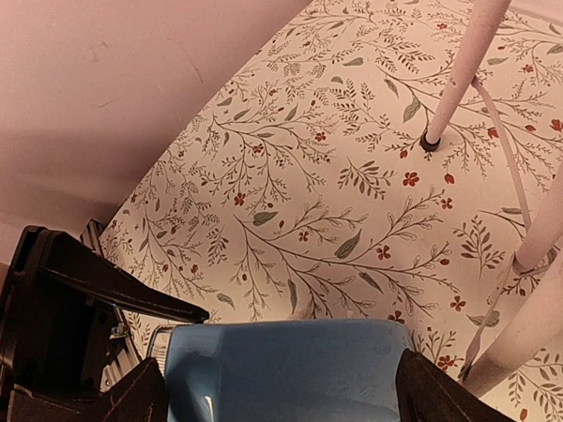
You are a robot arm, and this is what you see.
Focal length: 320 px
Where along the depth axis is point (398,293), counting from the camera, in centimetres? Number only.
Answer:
26.0
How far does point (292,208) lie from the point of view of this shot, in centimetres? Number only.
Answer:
35.5
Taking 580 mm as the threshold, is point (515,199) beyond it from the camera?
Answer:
No
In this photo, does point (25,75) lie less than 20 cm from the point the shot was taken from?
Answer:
No
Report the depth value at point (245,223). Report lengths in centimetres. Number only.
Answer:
37.9
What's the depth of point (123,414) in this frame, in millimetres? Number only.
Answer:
65
